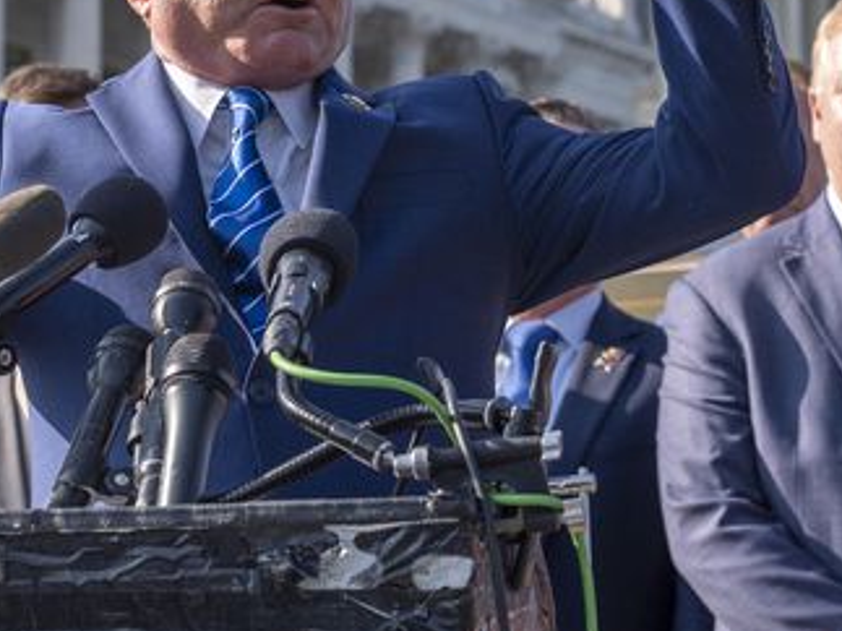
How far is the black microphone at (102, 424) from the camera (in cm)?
266.0
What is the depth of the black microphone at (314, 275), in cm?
266.6
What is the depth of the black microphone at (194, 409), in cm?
248.0
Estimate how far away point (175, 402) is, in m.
2.652
